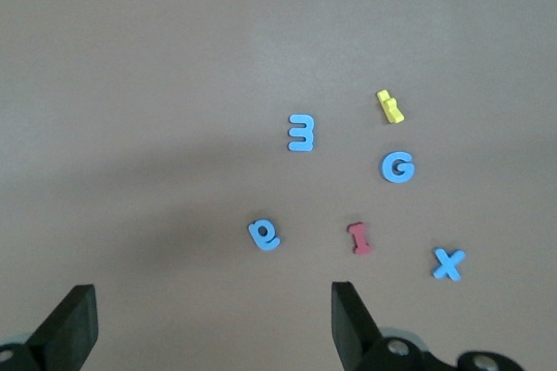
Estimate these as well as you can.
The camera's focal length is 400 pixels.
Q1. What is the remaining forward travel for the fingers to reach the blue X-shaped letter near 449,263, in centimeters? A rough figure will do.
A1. Around 23 centimeters.

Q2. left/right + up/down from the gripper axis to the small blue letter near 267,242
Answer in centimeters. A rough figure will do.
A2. 4 centimeters right and 7 centimeters down.

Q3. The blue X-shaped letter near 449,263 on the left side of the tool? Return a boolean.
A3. False

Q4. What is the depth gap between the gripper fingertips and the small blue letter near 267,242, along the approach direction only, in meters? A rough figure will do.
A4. Around 0.24 meters.

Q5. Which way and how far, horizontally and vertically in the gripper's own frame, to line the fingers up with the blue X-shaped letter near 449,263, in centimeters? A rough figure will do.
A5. 22 centimeters right and 9 centimeters down.

